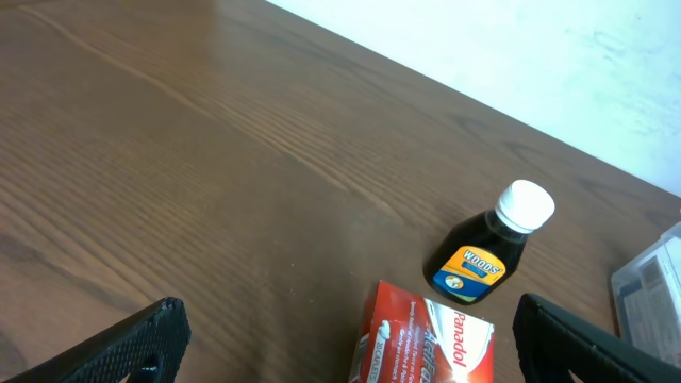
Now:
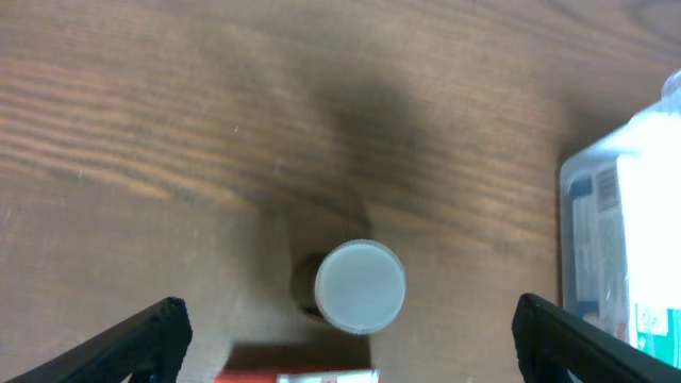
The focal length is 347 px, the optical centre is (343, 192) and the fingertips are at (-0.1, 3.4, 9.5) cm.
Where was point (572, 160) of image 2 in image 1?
[620, 271]
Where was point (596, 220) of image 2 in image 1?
[646, 298]
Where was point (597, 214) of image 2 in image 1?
[646, 293]
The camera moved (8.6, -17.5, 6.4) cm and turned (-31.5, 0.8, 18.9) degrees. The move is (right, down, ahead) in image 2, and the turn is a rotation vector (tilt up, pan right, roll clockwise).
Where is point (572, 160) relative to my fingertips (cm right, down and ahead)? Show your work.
Match in image 1: (620, 271)
Lens distortion: small
With the camera's turn undone = (620, 271) rotated by (31.5, -0.8, -18.9) degrees = (619, -28)
Parallax in y = -28 - 160 = -188 px
Pixels from centre = -28 - 192 = -220 px
Depth = (focal length · move down - pixels from centre · move ahead) / parallax = (347 · (-17.5) - (-220) · 6.4) / (-188) = (-6072.5 - (-1408)) / (-188) = -4664.5 / (-188) = 24.8 cm
Right of the camera ≈ 16.6 cm
Down from the camera ≈ -2.3 cm
From the fingertips = (right, down, depth) - fingertips = (16.6, -2.3, 24.8) - (-0.1, 3.4, 9.5) = (16.7, -5.7, 15.3) cm
Between the fingers? no
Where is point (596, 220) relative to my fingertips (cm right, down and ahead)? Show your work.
Match in image 1: (646, 298)
Lens distortion: small
With the camera's turn undone = (646, 298) rotated by (31.5, -0.8, -18.9) degrees = (644, -5)
Parallax in y = -5 - 220 = -225 px
Pixels from centre = -5 - 192 = -197 px
Depth = (focal length · move down - pixels from centre · move ahead) / parallax = (347 · (-17.5) - (-197) · 6.4) / (-225) = (-6072.5 - (-1260.8)) / (-225) = -4811.7 / (-225) = 21.4 cm
Right of the camera ≈ 15.8 cm
Down from the camera ≈ 1.8 cm
From the fingertips = (right, down, depth) - fingertips = (15.8, 1.8, 21.4) - (-0.1, 3.4, 9.5) = (15.9, -1.6, 11.9) cm
Between the fingers? no
